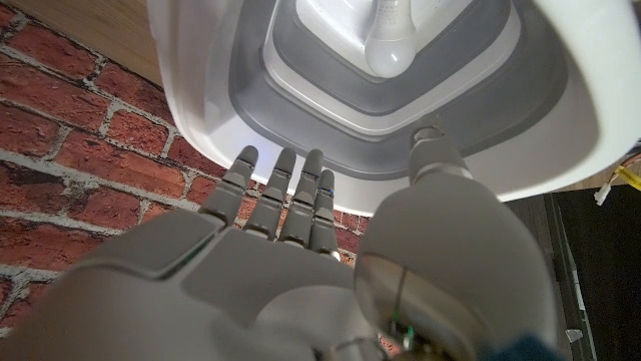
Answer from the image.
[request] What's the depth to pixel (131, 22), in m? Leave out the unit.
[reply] 0.328
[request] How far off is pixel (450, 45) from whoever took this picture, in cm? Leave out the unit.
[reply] 22.5
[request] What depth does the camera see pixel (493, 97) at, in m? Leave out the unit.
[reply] 0.186
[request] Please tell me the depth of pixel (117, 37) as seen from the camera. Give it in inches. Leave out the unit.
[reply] 14.0
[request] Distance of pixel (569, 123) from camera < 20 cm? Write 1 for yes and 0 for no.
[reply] 1
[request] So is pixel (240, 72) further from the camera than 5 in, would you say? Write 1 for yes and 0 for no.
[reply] 1
